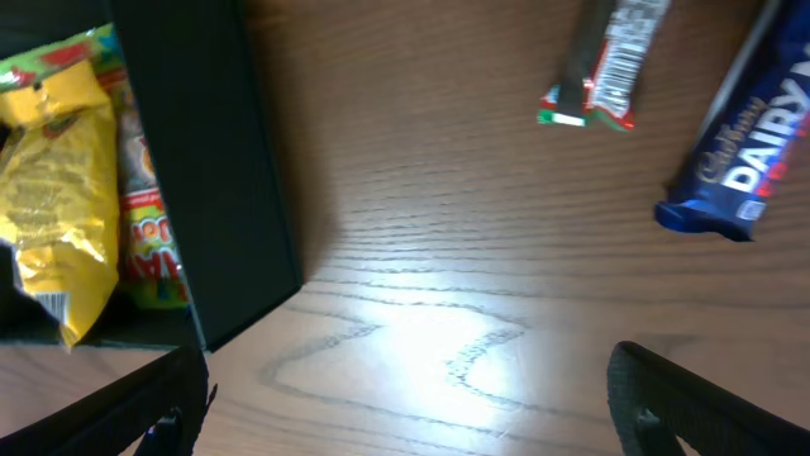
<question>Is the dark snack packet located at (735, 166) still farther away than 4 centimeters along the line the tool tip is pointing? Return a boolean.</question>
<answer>True</answer>
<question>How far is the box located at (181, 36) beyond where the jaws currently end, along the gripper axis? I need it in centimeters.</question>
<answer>13.4 centimeters</answer>
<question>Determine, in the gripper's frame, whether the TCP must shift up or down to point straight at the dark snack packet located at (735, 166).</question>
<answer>Up</answer>
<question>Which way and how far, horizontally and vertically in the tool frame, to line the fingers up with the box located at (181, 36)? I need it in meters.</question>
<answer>0.102 meters to the left / 0.073 meters up</answer>
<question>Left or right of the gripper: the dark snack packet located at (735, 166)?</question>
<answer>Right</answer>
